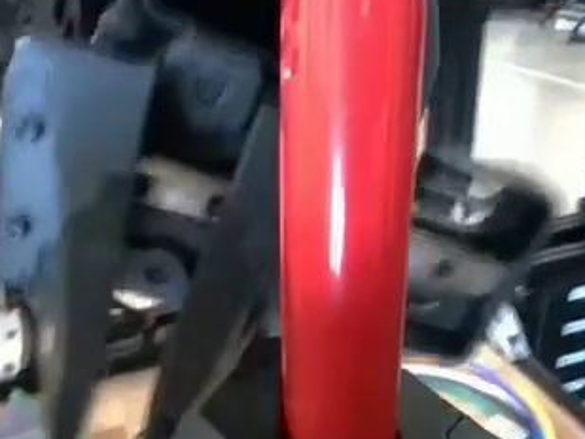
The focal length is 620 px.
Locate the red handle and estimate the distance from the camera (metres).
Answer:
(353, 239), 0.067 metres

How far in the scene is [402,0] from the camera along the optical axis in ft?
0.207

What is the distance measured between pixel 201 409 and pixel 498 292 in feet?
0.371

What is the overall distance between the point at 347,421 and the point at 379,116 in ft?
0.113

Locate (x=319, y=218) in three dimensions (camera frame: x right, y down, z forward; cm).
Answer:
(0.3, 0.0, 6.7)

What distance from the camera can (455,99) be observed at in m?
0.532

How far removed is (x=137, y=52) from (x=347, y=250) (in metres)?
0.093

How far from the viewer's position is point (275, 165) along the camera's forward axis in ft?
0.419

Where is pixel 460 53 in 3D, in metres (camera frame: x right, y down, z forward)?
(0.135, -0.133, 0.512)

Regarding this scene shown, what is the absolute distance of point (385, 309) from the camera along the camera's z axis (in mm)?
69

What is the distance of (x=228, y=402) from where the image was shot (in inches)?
3.00

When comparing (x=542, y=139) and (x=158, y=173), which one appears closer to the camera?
(x=158, y=173)

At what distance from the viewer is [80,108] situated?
0.402 feet

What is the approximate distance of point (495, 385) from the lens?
478mm

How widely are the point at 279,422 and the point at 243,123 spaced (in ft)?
0.299

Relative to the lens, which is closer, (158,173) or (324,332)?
(324,332)

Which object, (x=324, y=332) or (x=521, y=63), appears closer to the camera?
(x=324, y=332)

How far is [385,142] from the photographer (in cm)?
6.5
